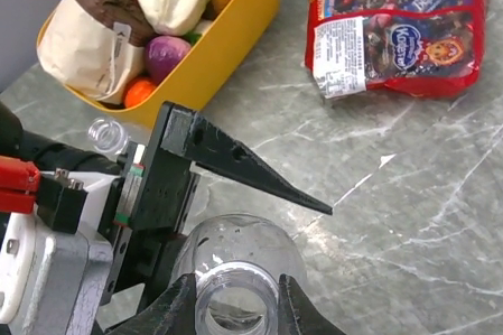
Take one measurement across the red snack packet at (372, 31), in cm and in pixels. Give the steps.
Real size ~ 20.3 cm
Endpoints: (307, 31), (484, 31)
Size in the image = 484 - 307 = 177 px
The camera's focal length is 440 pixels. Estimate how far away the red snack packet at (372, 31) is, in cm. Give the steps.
Depth = focal length * real size / size in the image = 440 * 20.3 / 177 = 50.5 cm
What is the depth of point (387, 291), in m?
0.501
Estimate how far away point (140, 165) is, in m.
0.203
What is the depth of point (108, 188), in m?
0.198
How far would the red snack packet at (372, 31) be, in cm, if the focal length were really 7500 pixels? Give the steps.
Depth = focal length * real size / size in the image = 7500 * 20.3 / 177 = 860.2 cm
